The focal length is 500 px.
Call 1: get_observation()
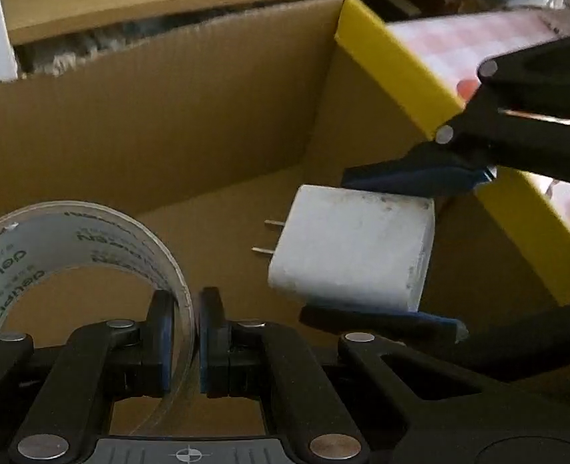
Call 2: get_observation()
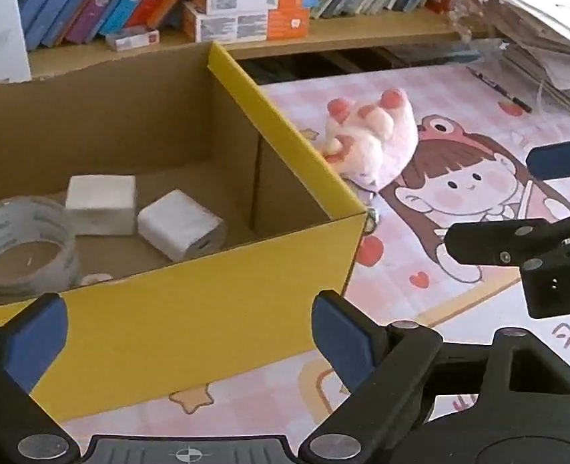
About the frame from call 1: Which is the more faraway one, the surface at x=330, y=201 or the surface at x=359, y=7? The surface at x=359, y=7
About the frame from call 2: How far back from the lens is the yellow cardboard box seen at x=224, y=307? Around 24 cm
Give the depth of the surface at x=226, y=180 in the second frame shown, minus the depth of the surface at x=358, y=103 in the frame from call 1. 19 cm
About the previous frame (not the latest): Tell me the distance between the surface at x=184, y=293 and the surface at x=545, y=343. Around 9 cm
